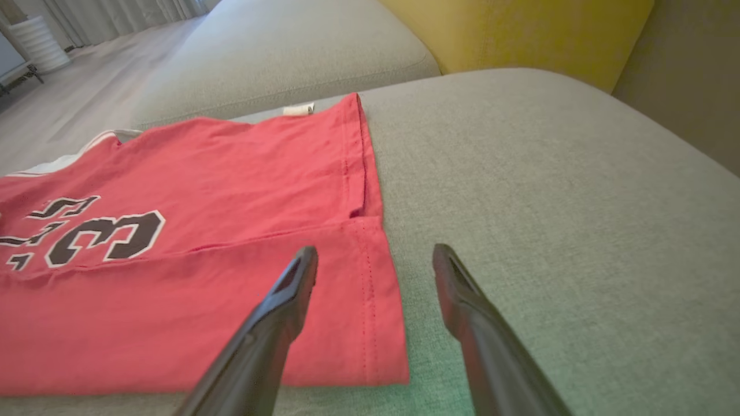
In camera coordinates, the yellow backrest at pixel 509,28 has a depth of 41.0 cm.
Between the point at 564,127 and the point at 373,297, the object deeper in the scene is the point at 564,127.
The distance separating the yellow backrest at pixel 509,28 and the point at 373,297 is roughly 47.5 cm.
